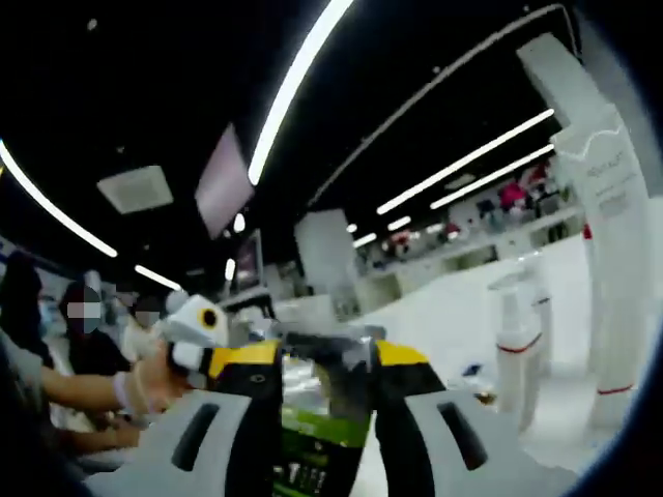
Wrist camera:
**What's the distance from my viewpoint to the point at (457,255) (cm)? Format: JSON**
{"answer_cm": 237.8}

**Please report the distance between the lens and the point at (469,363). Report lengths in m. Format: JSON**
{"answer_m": 0.212}

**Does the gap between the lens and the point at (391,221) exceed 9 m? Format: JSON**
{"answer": false}

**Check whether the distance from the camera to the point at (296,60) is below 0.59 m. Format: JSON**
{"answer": false}

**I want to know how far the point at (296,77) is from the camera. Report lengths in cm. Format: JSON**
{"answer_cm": 144.1}

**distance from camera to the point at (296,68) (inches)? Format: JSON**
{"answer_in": 53.2}

